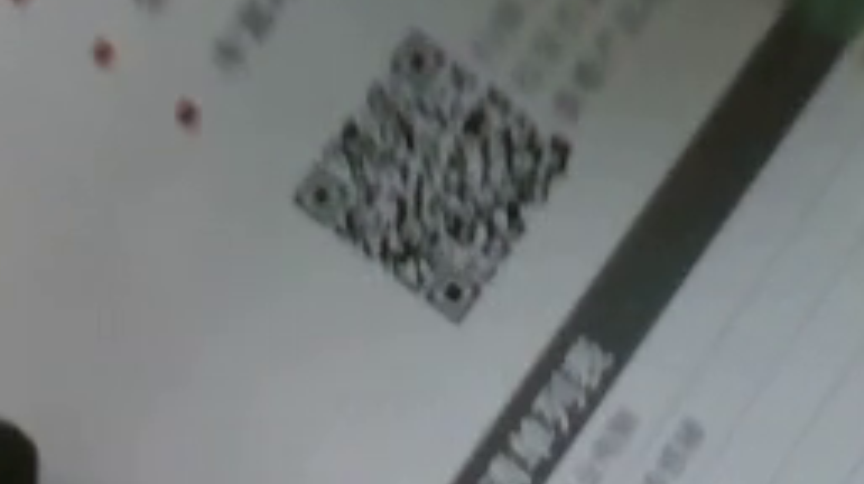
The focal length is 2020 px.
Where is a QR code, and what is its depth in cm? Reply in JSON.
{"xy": [432, 173], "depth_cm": 22.5}
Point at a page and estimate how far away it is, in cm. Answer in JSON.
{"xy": [536, 388], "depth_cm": 21.9}
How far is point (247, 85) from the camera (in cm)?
22.6
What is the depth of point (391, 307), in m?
0.220
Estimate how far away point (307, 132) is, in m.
0.225
